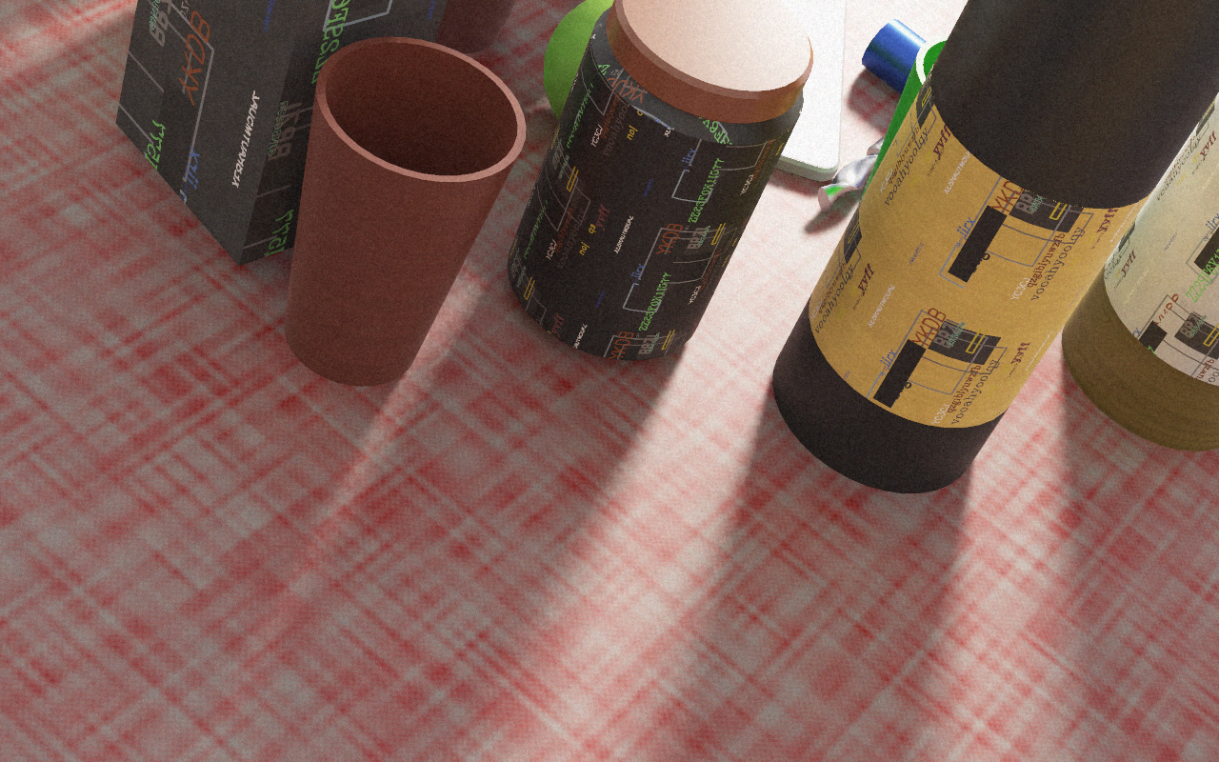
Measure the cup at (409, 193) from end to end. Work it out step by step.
True size ≈ 12.6 cm
Edge pixels: (383, 383), (430, 42)
Size in the image = √((430 − 383)² + (383 − 42)²) = 344 px
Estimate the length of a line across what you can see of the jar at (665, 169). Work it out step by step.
True size ≈ 7.8 cm
Edge pixels: (556, 128), (757, 204)
Size in the image = √((757 − 556)² + (204 − 128)²) = 215 px
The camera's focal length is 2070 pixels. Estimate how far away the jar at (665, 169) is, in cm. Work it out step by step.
Depth = focal length × true size / size in the image = 2070 × 7.8 / 215 = 75.1 cm
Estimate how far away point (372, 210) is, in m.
0.680
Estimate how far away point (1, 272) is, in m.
0.737
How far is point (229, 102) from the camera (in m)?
0.741
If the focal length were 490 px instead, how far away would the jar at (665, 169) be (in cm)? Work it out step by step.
Depth = focal length × true size / size in the image = 490 × 7.8 / 215 = 17.8 cm
